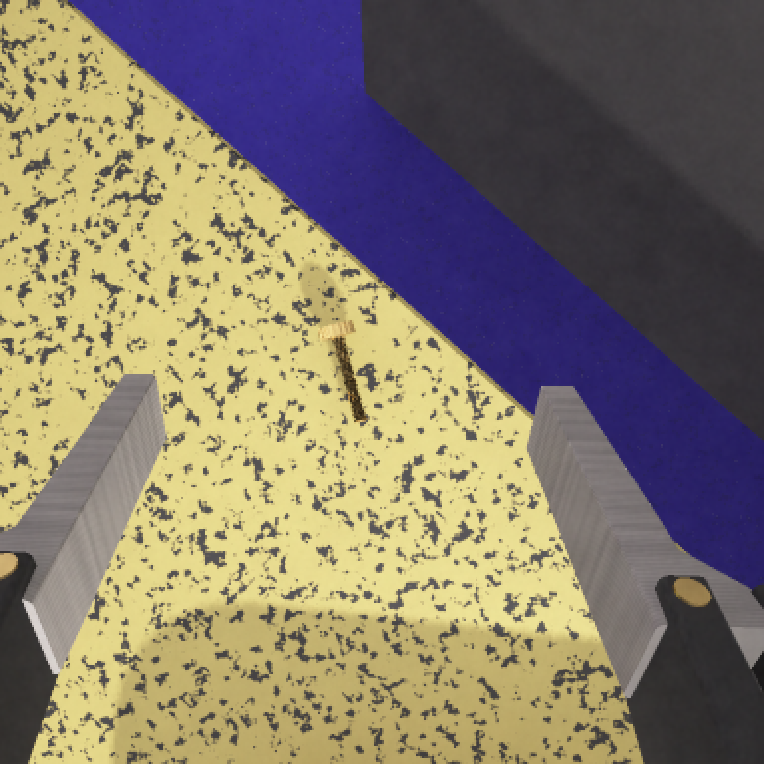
Lining my fingers up with the spot at pixel <32, 341> takes a sideways move of 14 centimeters to the left.
Measured from the fingertips, the bolt at <345, 363> is 9 centimeters away.
Along where the gripper points, the separation between its tips and the spot at pixel <32, 341> is 10 centimeters.
